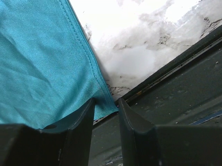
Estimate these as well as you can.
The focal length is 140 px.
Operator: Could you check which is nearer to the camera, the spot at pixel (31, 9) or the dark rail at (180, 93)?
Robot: spot at pixel (31, 9)
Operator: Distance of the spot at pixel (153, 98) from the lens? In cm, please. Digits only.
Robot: 14.0
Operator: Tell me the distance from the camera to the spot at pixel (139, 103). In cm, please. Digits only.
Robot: 14.5
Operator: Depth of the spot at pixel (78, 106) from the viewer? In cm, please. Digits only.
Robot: 15.6
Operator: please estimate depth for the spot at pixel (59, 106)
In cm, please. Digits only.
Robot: 16.1
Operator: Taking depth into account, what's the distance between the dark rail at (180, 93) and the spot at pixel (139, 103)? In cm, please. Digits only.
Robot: 4.1
